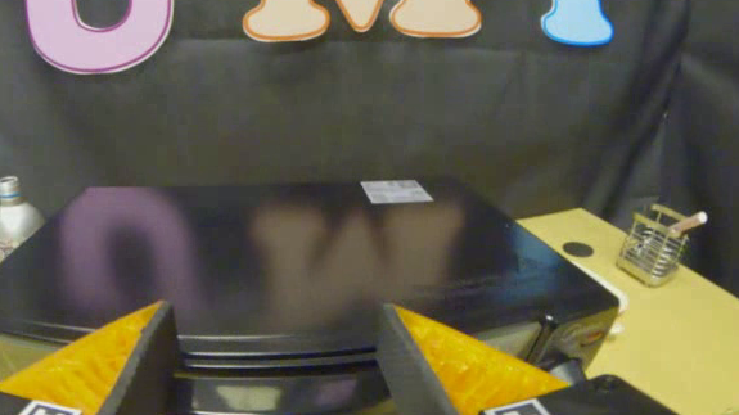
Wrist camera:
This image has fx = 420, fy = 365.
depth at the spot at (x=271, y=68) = 52.7 cm
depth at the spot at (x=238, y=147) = 56.5 cm
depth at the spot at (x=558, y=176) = 72.0 cm
